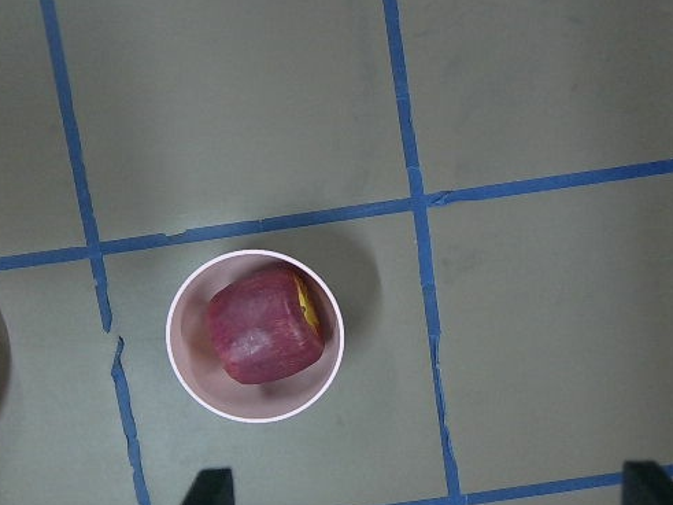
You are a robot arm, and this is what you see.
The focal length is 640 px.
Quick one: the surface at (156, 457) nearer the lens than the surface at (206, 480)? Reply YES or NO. NO
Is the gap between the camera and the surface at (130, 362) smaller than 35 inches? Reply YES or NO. YES
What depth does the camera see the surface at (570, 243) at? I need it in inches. 18.2
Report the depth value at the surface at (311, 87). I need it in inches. 18.0
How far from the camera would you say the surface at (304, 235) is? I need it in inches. 18.6
